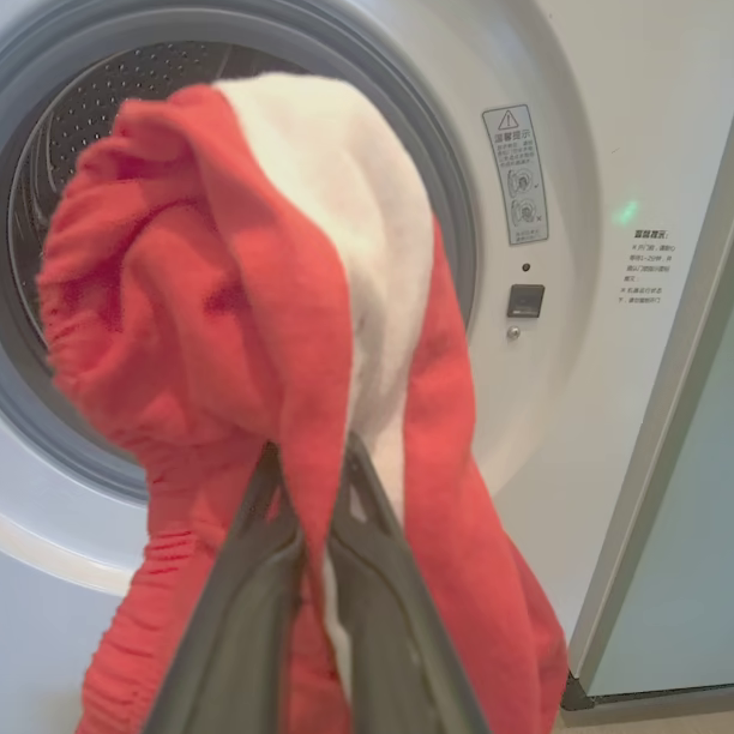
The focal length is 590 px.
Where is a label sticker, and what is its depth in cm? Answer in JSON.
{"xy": [509, 122], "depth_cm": 32.9}
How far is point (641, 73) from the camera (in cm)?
30.7
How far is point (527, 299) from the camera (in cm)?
37.8
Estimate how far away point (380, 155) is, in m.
0.097
